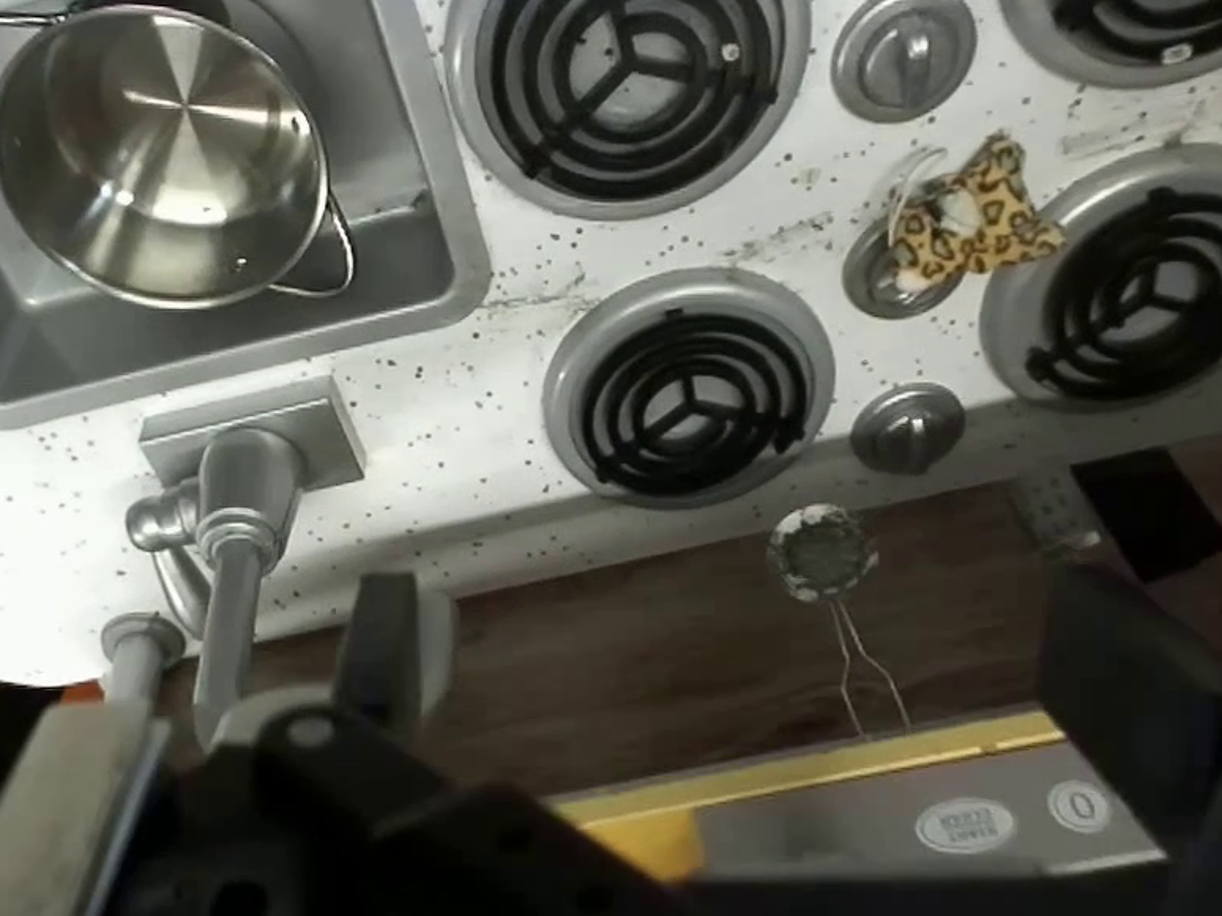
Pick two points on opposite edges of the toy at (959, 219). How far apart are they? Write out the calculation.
True size ≈ 4.7 cm
Edge pixels: (939, 176), (985, 273)
Size in the image = √((985 − 939)² + (273 − 176)²) = 107 px
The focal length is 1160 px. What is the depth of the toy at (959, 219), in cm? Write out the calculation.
Depth = focal length × true size / size in the image = 1160 × 4.7 / 107 = 51.0 cm
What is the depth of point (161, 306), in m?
0.488
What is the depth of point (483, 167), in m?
0.458
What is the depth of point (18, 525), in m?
0.575
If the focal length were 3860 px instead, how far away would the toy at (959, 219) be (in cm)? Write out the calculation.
Depth = focal length × true size / size in the image = 3860 × 4.7 / 107 = 169.6 cm
